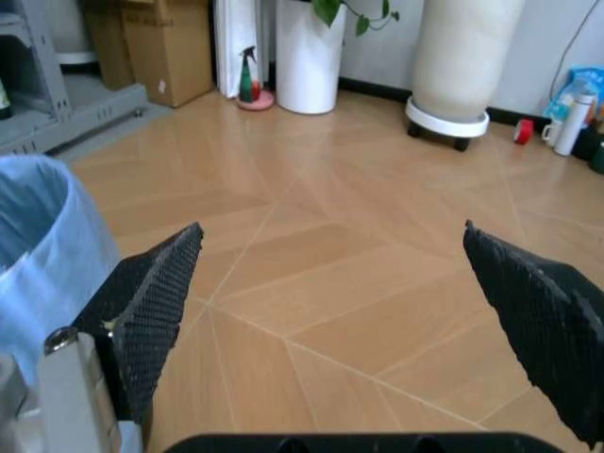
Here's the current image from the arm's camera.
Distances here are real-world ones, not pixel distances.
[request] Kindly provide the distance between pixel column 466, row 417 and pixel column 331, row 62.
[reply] I get 1.40 m.
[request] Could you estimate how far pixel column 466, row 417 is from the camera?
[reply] It's about 0.59 m away.
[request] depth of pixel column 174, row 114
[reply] Depth: 1.57 m.
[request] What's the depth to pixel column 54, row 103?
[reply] Somewhere near 1.13 m.
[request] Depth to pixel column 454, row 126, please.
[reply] It's roughly 1.41 m from the lens.
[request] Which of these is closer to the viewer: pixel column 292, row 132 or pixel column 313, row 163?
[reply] That would be pixel column 313, row 163.
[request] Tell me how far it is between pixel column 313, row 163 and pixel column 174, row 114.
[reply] I get 0.79 m.
